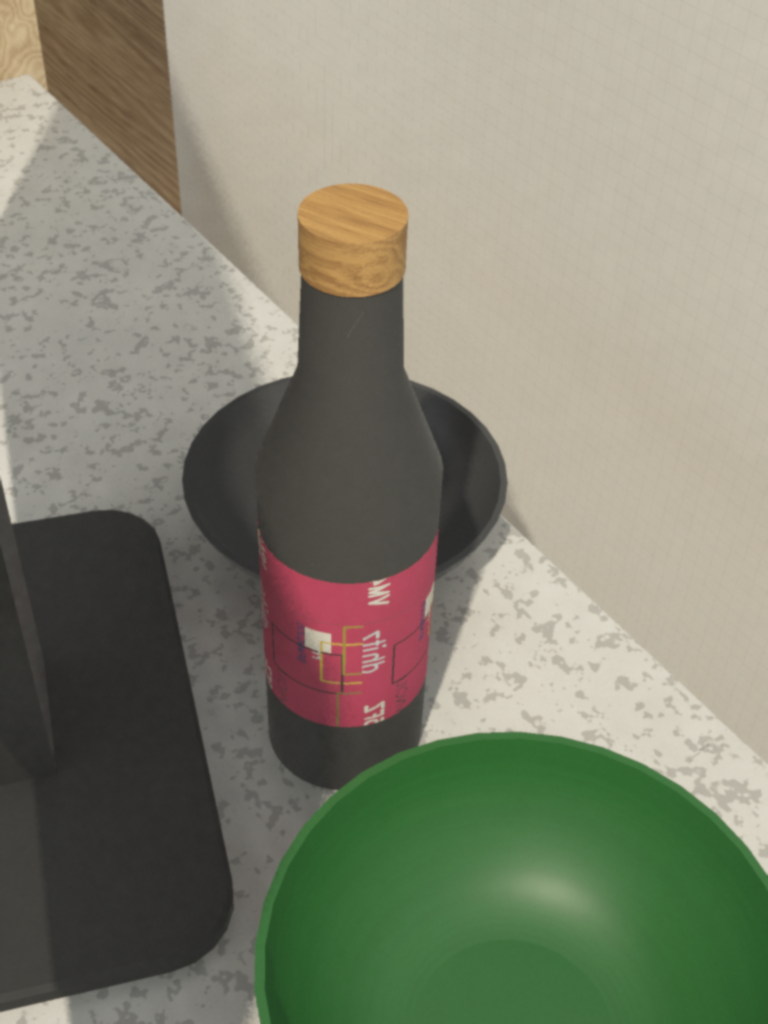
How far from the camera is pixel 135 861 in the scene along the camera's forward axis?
1.536 ft

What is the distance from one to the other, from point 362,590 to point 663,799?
0.124 meters

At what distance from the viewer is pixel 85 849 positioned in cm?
47.1

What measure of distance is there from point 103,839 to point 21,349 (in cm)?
30.4

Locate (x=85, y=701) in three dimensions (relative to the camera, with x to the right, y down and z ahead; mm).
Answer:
(-115, 73, 517)

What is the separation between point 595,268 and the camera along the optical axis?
2.189 feet

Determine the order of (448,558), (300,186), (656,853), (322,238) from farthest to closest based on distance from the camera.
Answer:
(300,186)
(448,558)
(656,853)
(322,238)

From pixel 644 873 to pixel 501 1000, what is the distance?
6.4 centimetres

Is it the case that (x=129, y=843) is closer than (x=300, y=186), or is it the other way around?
(x=129, y=843)

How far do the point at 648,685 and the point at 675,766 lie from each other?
0.039 metres

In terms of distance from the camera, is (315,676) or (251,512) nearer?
(315,676)

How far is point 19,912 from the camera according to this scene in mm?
453

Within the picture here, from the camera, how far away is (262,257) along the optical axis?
0.978 meters

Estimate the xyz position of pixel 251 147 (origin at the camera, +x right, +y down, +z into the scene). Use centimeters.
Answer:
(-9.1, -25.1, 92.4)

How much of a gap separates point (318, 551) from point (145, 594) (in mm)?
165

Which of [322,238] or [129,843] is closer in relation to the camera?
[322,238]

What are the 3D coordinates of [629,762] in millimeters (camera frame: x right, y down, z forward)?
(82, 84, 449)

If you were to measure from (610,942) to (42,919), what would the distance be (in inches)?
7.57

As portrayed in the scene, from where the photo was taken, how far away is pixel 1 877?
18.20 inches

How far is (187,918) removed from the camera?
453mm

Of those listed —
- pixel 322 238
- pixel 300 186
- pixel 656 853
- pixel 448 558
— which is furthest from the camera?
pixel 300 186

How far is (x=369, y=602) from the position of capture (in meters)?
0.430

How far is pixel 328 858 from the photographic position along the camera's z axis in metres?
0.439
